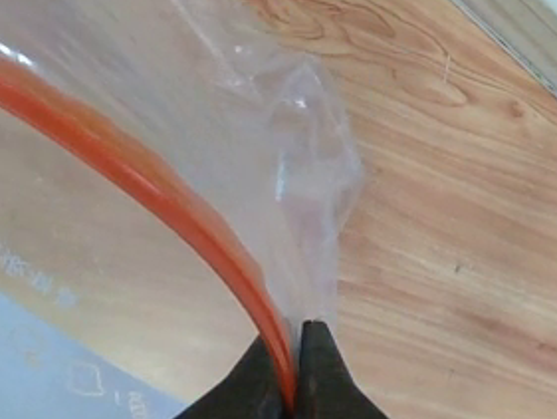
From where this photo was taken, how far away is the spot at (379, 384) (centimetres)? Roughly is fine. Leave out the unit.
38
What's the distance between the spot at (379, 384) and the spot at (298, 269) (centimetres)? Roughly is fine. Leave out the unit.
8
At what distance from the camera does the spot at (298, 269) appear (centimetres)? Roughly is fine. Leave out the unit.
35
